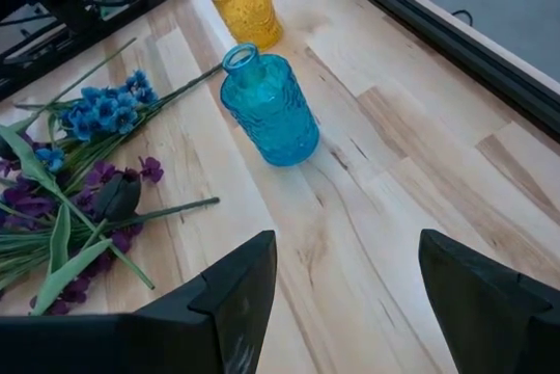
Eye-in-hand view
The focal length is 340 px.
how far should the hand go to the side and up or down to be in front of the blue vase Answer: left by 1.9 in, up by 0.8 in
Please estimate how far the blue vase lies ahead of the gripper tips along its pointing axis. Answer: roughly 7.1 in
